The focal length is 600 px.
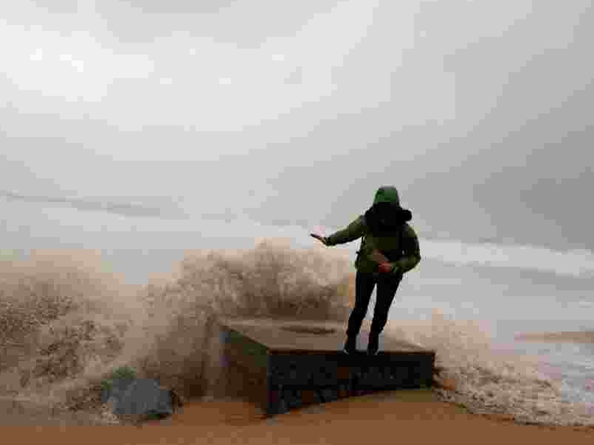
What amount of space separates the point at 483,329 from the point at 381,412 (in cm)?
354

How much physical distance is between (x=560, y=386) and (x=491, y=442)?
2842 millimetres

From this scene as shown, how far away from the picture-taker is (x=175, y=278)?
8690mm

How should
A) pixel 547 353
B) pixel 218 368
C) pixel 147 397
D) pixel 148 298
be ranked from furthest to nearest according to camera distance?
pixel 547 353, pixel 148 298, pixel 218 368, pixel 147 397

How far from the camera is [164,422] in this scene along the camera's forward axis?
17.7ft

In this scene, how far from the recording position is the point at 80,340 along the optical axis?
785 cm

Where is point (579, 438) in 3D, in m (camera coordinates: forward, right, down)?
(4.51, 2.09, 1.61)

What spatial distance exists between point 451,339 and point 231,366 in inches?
114

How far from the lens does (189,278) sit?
8590 millimetres

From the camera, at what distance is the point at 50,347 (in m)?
7.71

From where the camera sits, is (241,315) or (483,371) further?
(241,315)

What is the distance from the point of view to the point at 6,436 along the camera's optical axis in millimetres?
4164

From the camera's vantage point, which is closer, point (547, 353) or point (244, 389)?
point (244, 389)

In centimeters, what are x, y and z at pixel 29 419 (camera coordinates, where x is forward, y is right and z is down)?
(563, -250, 184)

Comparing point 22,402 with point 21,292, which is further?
point 21,292

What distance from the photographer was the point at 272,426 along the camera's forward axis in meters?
4.81

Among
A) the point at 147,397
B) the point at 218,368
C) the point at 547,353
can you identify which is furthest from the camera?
the point at 547,353

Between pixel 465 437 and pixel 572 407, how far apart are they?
1.75m

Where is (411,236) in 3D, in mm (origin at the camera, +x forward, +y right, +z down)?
(5439, 1027, 124)

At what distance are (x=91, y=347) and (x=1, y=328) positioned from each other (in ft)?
3.93

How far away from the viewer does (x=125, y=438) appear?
4.43 metres

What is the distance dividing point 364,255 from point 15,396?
4161 mm

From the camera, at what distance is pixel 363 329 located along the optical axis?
26.7 ft
